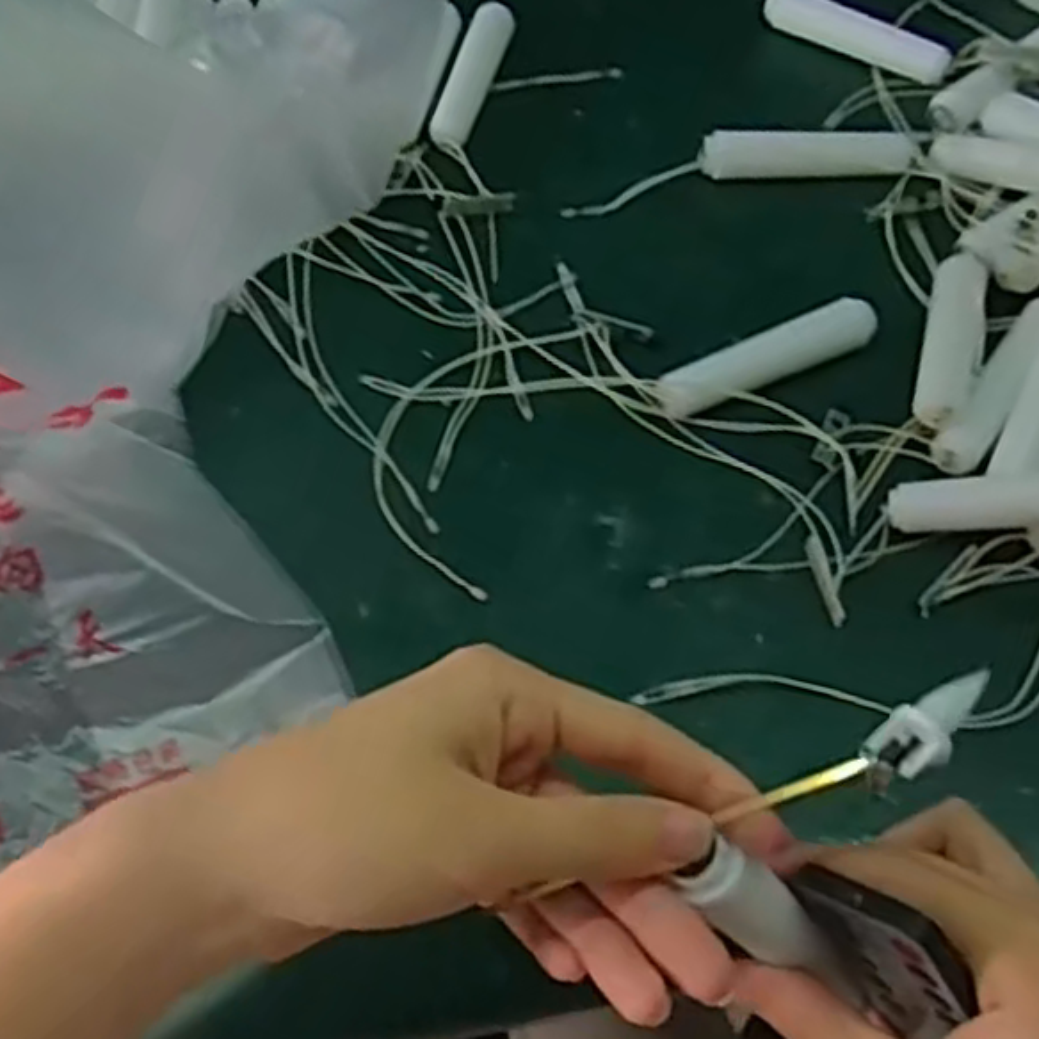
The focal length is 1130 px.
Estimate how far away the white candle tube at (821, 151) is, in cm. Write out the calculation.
Edge pixels: (697, 154), (917, 154)
Real size ≈ 9.6 cm
Size in pixels = 917 − 697 = 220 px
Distance from the camera = focal length × real size / size in pixels = 1130 × 9.6 / 220 = 49.3 cm
